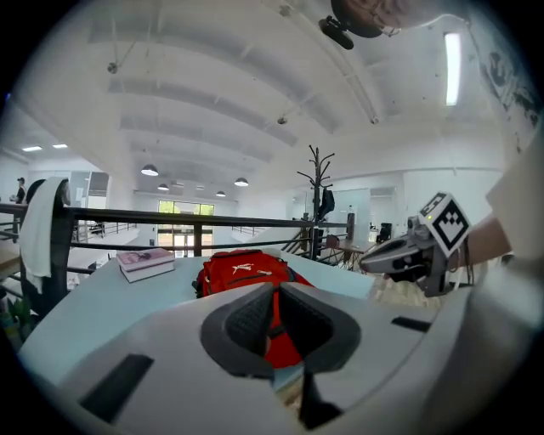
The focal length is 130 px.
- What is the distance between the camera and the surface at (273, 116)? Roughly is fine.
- 10 feet.
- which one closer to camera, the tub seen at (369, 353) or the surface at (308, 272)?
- I don't see the tub anywhere in the frame.
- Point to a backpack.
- (242, 268)
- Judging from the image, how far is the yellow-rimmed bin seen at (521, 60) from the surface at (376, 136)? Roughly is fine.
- The camera can't see the yellow-rimmed bin from here.
